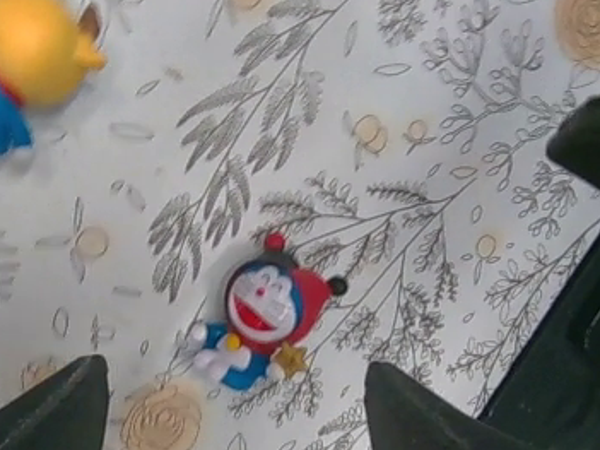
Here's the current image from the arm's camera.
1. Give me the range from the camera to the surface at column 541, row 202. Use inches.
10.7
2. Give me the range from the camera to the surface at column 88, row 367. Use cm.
12.9
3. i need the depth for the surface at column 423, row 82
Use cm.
24.1
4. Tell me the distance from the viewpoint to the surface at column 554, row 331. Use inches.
11.3
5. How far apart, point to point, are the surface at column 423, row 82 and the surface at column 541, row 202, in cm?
7.3
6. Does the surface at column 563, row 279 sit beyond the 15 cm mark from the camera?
Yep.
